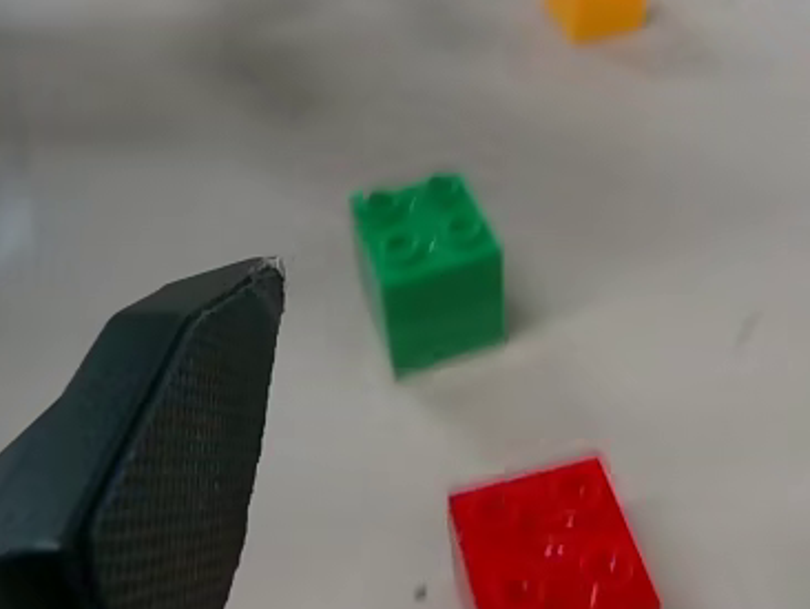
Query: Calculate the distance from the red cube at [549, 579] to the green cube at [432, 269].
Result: ~2.9 inches
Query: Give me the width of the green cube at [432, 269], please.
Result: ~1.2 inches
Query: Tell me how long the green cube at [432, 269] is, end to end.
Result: ~1.7 inches
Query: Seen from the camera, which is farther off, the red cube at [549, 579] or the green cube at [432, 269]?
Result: the green cube
